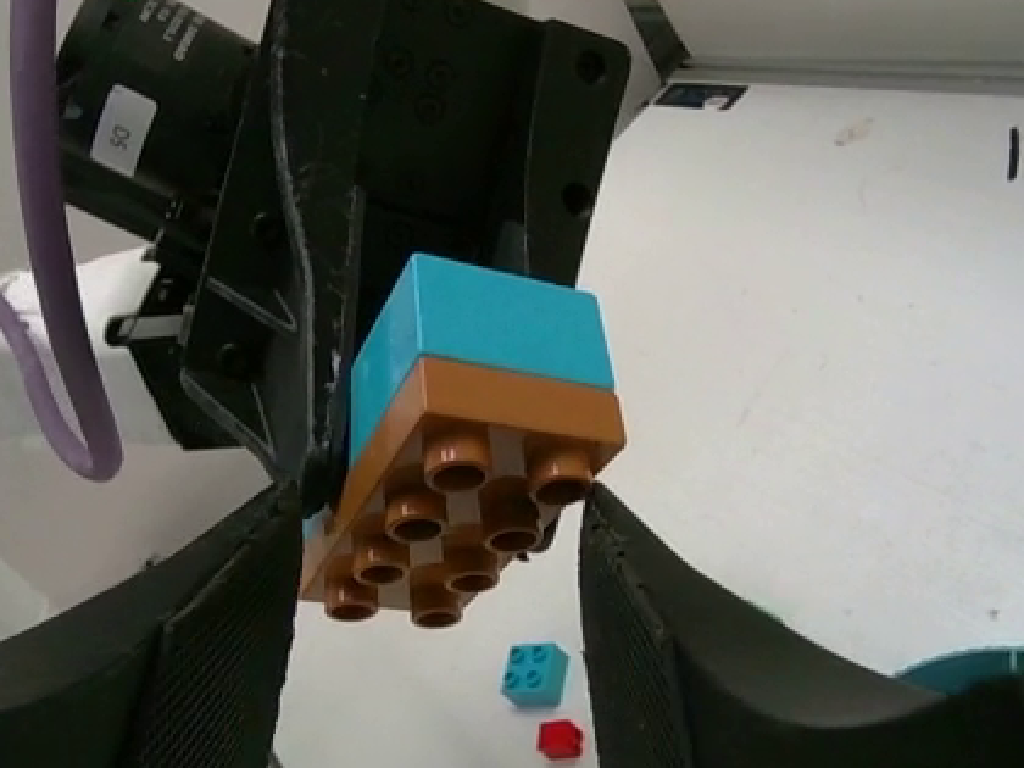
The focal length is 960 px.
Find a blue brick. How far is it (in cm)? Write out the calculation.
Position in the image: (535, 669)
Opposite edges: (531, 706), (536, 643)
Apparent span = √((536 - 531)² + (706 - 643)²) = 63 px
Real span ≈ 3.7 cm
Depth = focal length × real span / apparent span = 960 × 3.7 / 63 = 56.4 cm
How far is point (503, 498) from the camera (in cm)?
14.7
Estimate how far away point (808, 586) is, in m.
0.525
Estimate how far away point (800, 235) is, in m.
0.716
